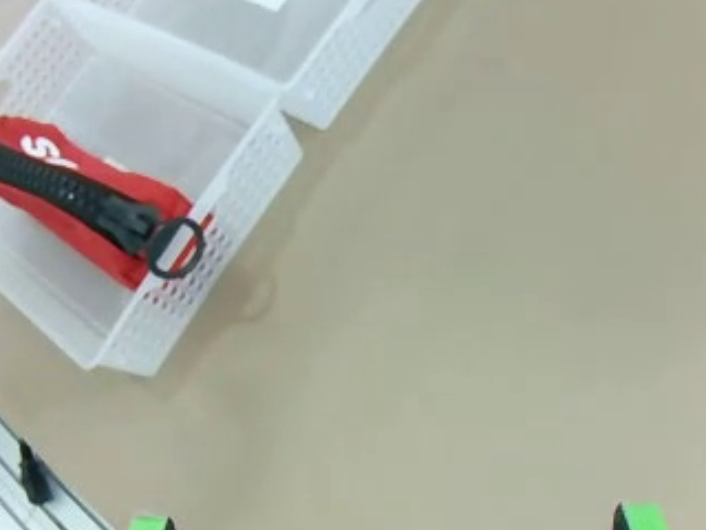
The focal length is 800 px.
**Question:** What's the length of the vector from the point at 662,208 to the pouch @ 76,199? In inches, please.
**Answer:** approx 14.5 inches

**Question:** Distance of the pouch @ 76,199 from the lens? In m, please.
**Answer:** I'd say 0.493 meters.

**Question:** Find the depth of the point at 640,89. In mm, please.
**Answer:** 501 millimeters, roughly.

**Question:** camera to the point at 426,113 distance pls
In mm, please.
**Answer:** 549 millimeters, roughly.

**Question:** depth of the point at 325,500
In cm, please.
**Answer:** Roughly 47.3 centimeters.

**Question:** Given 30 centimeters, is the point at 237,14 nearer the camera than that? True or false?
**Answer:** False

